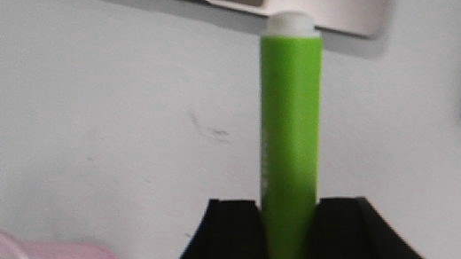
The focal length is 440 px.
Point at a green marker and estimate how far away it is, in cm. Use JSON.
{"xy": [290, 43], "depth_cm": 9.1}
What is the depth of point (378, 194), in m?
0.268
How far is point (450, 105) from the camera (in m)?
0.280
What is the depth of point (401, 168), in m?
0.271
